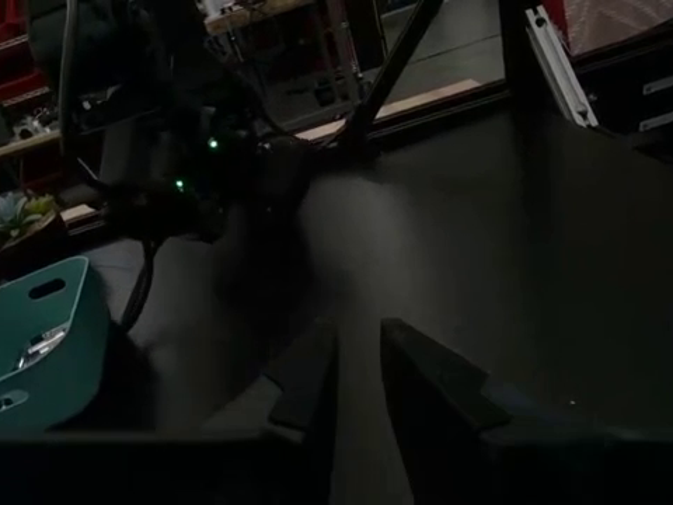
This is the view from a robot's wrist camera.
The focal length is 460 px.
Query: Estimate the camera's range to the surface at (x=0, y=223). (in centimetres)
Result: 46.3
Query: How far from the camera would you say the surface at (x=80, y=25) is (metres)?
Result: 0.280
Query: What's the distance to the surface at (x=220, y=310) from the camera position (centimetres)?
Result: 36.6
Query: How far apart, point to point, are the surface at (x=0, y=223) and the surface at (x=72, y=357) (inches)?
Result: 10.3
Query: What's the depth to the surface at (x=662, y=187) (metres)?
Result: 0.342
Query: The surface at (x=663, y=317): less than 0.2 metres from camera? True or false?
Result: False.
